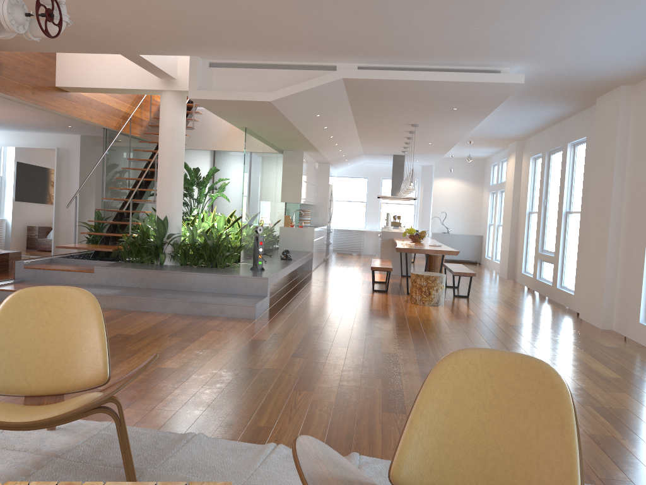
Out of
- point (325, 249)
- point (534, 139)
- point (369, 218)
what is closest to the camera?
point (534, 139)

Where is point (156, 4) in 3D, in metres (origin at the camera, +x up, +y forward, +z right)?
(1.86, 4.38, -1.30)

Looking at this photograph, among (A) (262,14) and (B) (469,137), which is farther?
(B) (469,137)

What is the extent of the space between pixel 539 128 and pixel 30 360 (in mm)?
8675

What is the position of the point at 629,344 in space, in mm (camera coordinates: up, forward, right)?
(-1014, 5569, 3049)

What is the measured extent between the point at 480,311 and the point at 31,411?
19.1ft

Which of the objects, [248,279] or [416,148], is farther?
[416,148]

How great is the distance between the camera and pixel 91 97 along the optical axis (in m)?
8.08

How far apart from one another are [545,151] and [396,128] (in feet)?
8.48

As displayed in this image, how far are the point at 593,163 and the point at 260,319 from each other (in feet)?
14.6

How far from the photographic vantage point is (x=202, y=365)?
4065 mm

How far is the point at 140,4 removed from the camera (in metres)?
4.38

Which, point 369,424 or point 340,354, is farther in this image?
point 340,354

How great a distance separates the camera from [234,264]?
7.58 metres

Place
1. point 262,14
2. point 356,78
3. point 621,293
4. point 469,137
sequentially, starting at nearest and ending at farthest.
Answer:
point 262,14 < point 356,78 < point 621,293 < point 469,137

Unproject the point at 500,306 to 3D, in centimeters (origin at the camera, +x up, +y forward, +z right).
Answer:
(-87, 756, 240)

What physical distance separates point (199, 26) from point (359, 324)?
3256mm

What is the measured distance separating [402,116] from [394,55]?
2.38 m

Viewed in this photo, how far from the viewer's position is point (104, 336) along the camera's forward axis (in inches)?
103

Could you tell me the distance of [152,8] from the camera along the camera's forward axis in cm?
447

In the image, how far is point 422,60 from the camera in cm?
558

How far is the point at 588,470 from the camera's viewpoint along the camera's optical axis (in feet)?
8.78

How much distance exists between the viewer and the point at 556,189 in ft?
29.0
